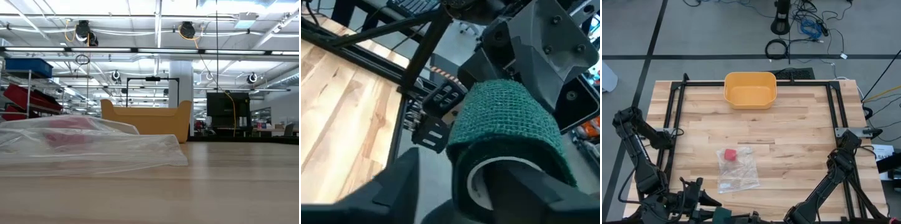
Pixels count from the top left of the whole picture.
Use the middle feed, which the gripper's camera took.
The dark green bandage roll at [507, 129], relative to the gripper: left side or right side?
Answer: right
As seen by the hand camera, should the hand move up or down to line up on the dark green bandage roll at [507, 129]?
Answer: up
